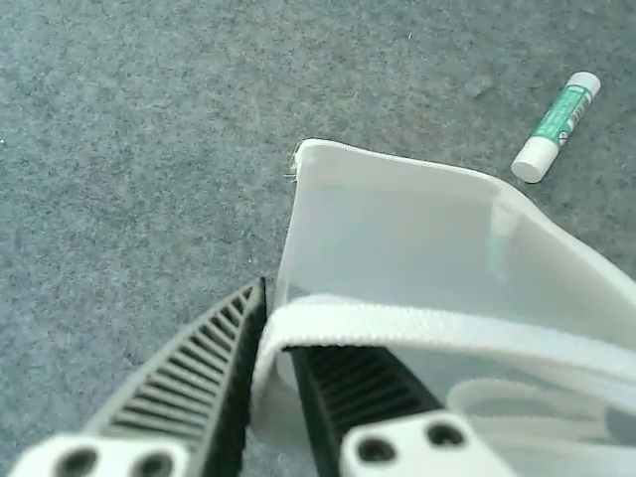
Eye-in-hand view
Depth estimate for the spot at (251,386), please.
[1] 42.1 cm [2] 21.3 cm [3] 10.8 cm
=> 3
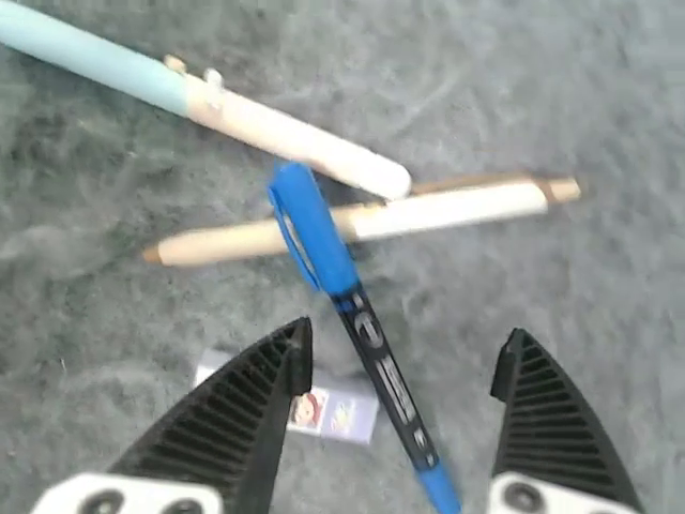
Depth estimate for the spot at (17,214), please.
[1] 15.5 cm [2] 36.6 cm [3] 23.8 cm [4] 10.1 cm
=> 1
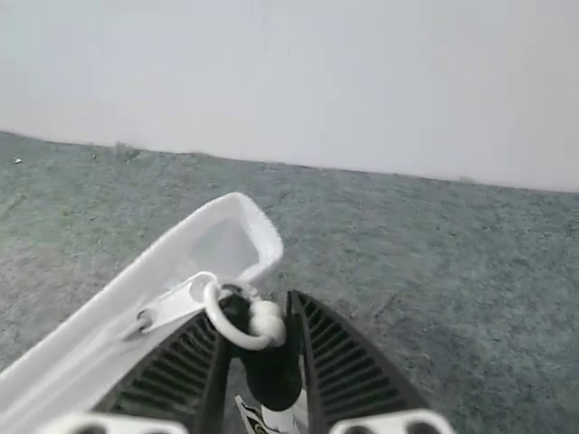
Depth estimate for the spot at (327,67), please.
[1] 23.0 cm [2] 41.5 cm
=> 2
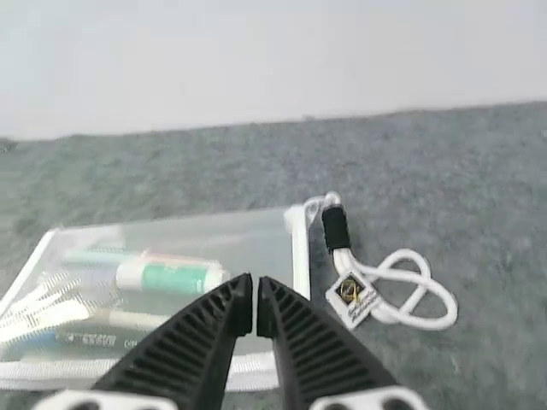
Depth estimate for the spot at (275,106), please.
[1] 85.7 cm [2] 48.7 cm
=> 2
